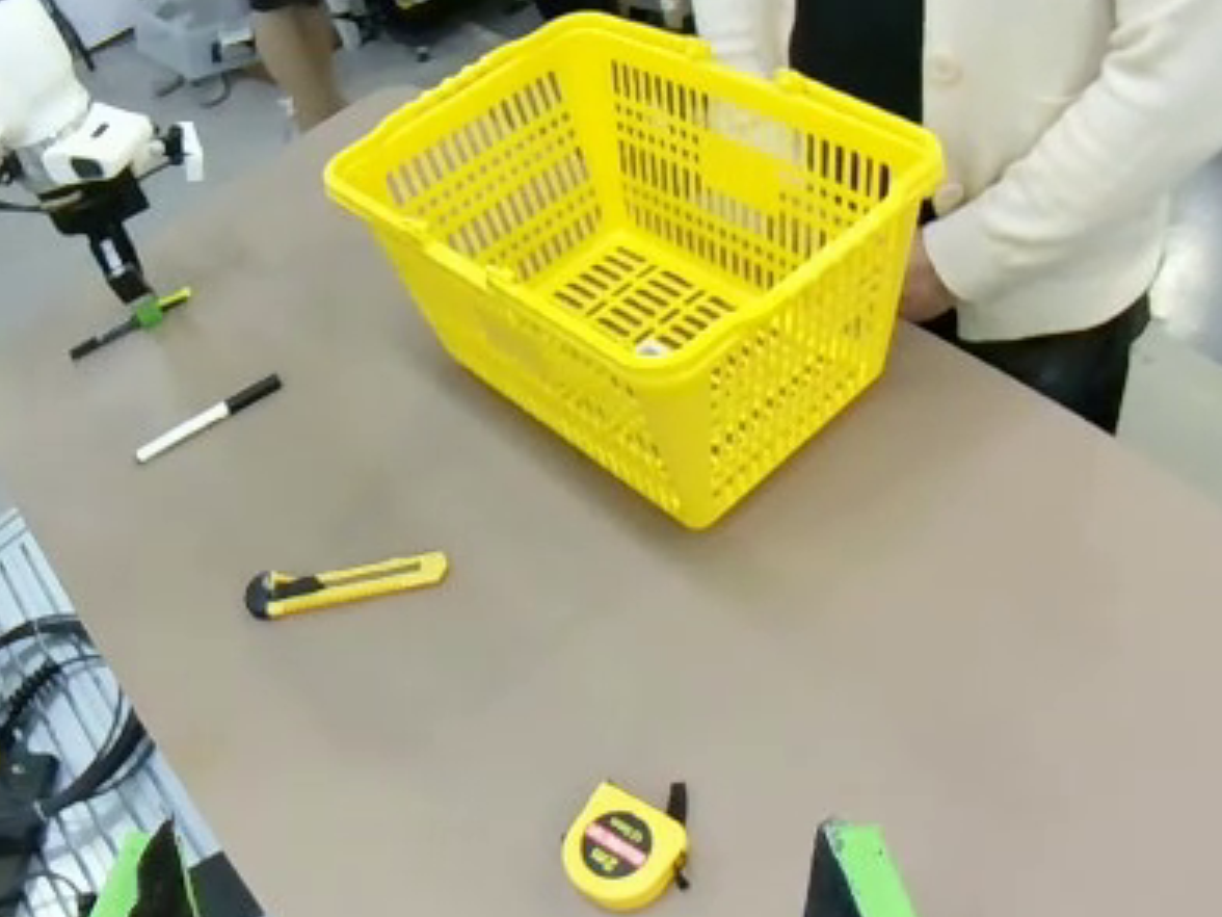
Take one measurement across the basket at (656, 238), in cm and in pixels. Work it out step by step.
True span ≈ 27.1 cm
Edges: (512, 397), (744, 76)
Span in the image = √((744 - 512)² + (397 - 76)²) = 396 px
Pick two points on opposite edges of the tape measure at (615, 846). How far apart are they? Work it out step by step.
True span ≈ 6.6 cm
Edges: (562, 846), (687, 846)
Span in the image = 687 - 562 = 125 px
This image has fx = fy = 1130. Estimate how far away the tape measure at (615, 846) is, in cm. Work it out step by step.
Depth = focal length · true span / span in the image = 1130 · 6.6 / 125 = 59.7 cm
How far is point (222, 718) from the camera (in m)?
0.72
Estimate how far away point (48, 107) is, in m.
0.84
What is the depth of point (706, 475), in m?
0.66
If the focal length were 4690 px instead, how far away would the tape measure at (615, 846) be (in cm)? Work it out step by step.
Depth = focal length · true span / span in the image = 4690 · 6.6 / 125 = 247.6 cm
